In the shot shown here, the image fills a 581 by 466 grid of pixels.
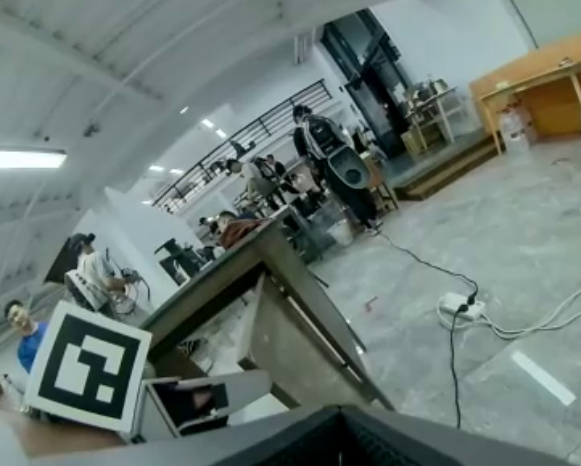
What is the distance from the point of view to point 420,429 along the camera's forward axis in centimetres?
6.0

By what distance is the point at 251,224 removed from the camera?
2.398 ft

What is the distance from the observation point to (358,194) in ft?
7.914

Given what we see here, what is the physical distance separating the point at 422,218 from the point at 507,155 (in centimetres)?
147.1

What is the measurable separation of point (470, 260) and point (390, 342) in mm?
665

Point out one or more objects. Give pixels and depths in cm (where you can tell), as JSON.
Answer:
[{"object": "power strip", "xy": [454, 302], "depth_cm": 88.3}, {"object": "door", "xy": [298, 329]}]

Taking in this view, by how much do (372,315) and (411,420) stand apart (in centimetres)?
134.3

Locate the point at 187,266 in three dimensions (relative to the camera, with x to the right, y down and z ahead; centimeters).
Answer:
(-43.0, 12.8, 100.3)

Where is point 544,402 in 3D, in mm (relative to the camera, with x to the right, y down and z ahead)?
(678, 430, 323)

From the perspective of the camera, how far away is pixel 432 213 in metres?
2.044

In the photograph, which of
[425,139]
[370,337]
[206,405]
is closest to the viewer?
[206,405]

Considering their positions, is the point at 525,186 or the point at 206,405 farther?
the point at 525,186

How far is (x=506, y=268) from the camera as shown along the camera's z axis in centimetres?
86.5

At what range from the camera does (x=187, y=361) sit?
3.588ft

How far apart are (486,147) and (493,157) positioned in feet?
0.770

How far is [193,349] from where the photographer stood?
10.387 ft

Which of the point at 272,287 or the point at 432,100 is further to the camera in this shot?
the point at 432,100

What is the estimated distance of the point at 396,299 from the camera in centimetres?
126.7
